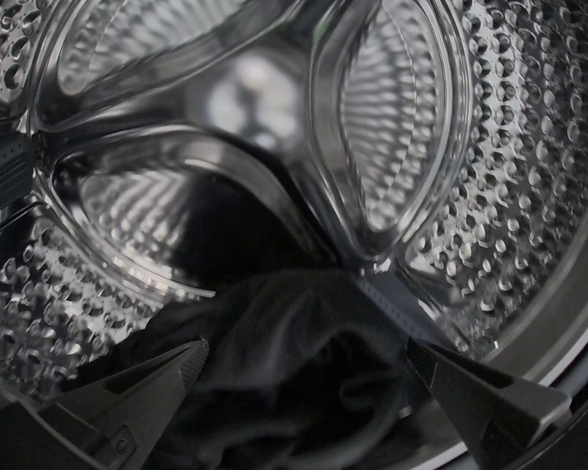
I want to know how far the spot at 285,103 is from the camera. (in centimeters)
15.3 cm.
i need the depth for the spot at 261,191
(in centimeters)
Close to 18.6 cm.
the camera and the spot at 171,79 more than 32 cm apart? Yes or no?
No
